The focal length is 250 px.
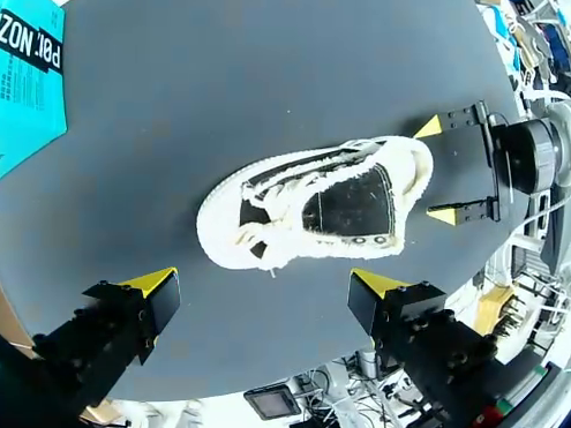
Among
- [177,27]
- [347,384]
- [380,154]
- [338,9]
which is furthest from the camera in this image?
[347,384]

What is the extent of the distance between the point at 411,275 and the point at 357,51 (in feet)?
1.040

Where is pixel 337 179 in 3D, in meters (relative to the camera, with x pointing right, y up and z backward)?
(0.040, 0.026, -0.183)

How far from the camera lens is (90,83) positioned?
19.7 cm

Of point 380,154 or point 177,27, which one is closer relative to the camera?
point 380,154

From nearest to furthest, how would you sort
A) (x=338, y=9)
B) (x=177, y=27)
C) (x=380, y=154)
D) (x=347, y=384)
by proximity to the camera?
(x=380, y=154) → (x=177, y=27) → (x=338, y=9) → (x=347, y=384)

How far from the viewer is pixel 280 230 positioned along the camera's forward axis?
0.616 ft

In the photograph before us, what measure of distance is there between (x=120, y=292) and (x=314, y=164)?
169 millimetres

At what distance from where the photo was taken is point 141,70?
0.687 feet

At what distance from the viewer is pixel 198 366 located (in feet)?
0.955

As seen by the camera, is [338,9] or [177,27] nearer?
[177,27]

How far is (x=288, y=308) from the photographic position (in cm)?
29.3

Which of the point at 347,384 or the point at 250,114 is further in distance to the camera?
the point at 347,384

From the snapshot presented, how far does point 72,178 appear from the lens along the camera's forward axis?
0.215m

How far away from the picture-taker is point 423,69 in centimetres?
26.9

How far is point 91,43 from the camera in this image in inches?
7.20

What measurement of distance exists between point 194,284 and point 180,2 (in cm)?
35.6

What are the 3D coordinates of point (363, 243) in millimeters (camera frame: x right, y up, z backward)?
(63, -25, -188)

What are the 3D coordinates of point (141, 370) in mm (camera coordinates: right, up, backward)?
(-218, -261, -279)

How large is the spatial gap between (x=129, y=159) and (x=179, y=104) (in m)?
0.084

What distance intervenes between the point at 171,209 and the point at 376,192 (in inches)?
8.13

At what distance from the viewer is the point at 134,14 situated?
0.618 feet

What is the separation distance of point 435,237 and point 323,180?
0.248 meters
